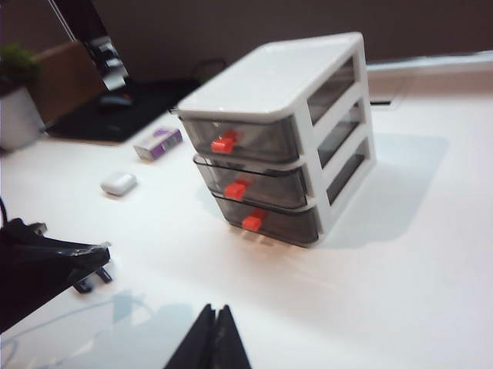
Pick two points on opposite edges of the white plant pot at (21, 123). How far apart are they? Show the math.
True span ≈ 13.2 cm
Edges: (4, 96), (26, 144)
Apparent span = √((26 - 4)² + (144 - 96)²) = 53 px
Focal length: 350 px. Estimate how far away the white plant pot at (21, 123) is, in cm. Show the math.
Distance from the camera = focal length · true span / apparent span = 350 · 13.2 / 53 = 87.2 cm
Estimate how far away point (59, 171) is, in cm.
73.0
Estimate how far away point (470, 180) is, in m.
0.38
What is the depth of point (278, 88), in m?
0.31
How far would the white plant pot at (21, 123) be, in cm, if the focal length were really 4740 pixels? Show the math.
Distance from the camera = focal length · true span / apparent span = 4740 · 13.2 / 53 = 1180.5 cm
